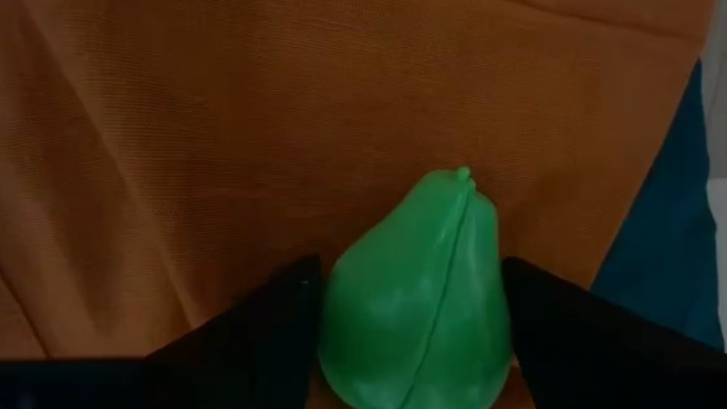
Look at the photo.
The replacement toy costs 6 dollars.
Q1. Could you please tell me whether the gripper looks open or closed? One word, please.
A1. Open

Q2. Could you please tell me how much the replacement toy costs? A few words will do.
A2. 6 dollars

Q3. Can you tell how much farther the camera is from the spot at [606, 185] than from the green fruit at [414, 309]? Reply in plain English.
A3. Something like 0.030 metres.

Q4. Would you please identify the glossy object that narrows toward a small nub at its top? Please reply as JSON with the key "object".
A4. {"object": "toy pear"}

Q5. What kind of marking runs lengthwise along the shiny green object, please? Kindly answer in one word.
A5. Seam

